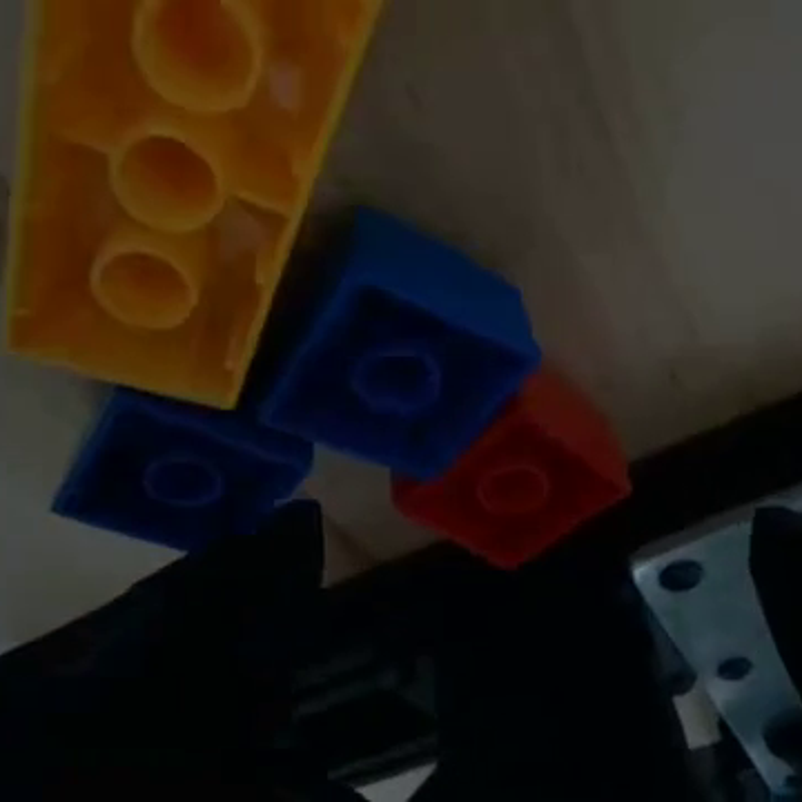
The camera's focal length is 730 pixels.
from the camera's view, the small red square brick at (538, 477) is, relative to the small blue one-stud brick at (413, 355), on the right.
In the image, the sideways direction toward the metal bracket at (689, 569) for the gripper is right.
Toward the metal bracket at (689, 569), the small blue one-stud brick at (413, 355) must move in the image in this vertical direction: down.
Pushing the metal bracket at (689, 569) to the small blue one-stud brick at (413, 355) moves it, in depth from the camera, closer
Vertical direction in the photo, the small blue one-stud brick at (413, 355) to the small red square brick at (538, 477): down.
